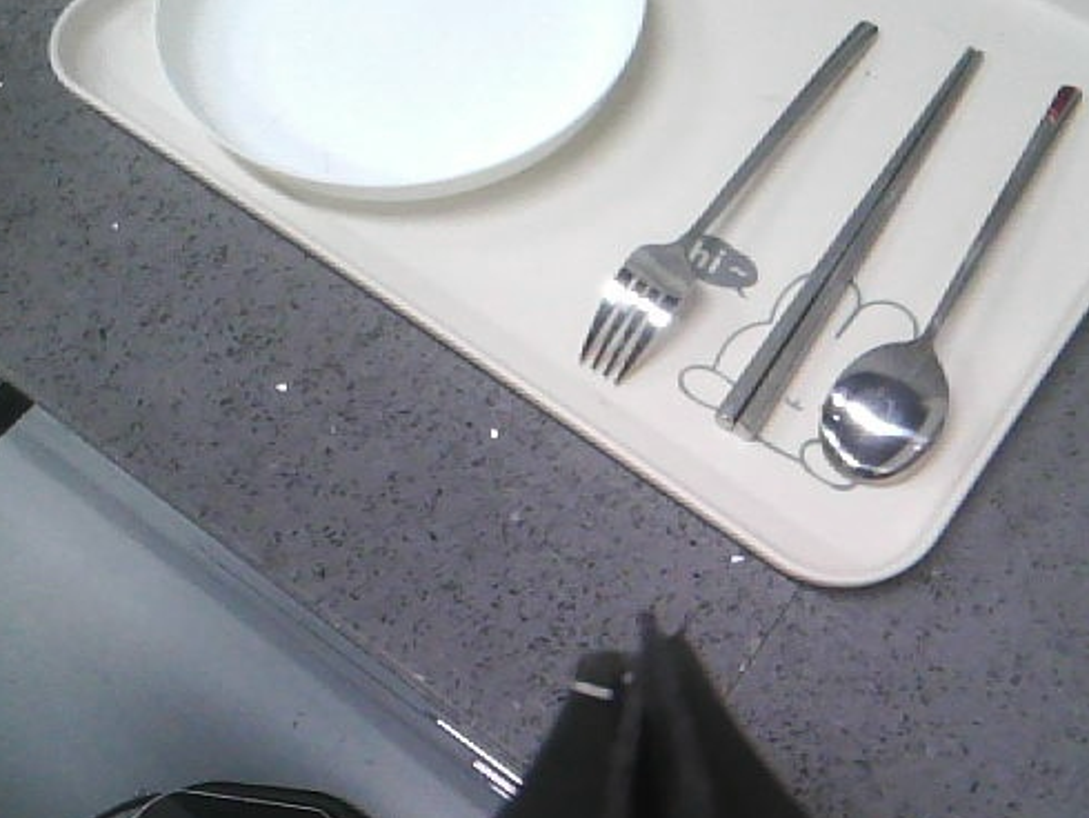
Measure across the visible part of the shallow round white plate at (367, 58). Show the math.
Actual size ≈ 17.3 cm
Edges: (163, 61), (627, 61)
Size in the image = 627 − 163 = 464 px
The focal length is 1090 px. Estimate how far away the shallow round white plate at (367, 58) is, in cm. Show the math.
Distance from the camera = focal length × actual size ÷ size in the image = 1090 × 17.3 ÷ 464 = 40.6 cm
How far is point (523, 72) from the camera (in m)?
0.42
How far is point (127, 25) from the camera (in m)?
0.43
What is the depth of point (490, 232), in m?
0.39
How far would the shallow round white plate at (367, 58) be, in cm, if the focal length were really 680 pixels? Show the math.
Distance from the camera = focal length × actual size ÷ size in the image = 680 × 17.3 ÷ 464 = 25.4 cm
